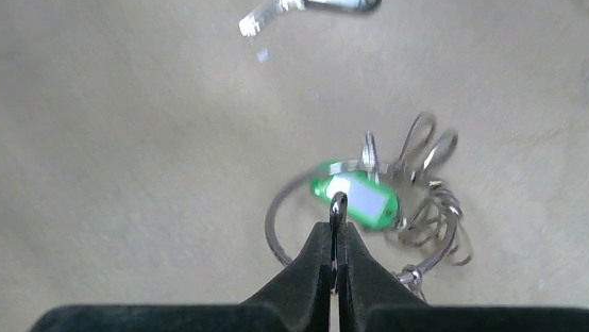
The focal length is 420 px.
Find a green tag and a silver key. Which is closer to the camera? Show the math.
Green tag: at (371, 202), depth: about 21.2 cm
Silver key: at (284, 0), depth: about 23.8 cm
Comparison: 21.2 < 23.8
Answer: green tag
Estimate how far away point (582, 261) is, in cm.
21.3
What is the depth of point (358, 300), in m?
0.080
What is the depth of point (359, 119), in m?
0.227
